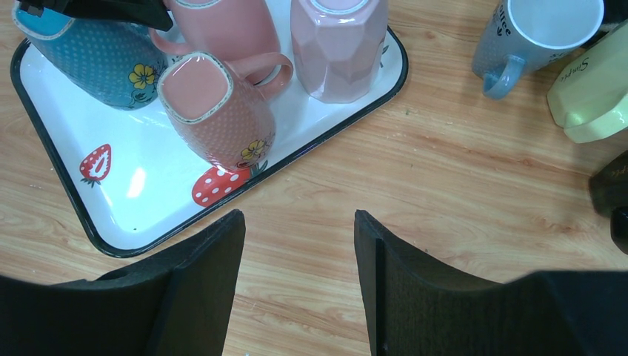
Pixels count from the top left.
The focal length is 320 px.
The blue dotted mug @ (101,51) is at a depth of 25.7 cm.
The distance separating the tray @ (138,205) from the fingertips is 23.5 cm.
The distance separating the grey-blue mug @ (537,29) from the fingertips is 24.2 cm.
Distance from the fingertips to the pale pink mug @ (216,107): 11.1 cm.
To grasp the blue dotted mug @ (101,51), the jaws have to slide left.
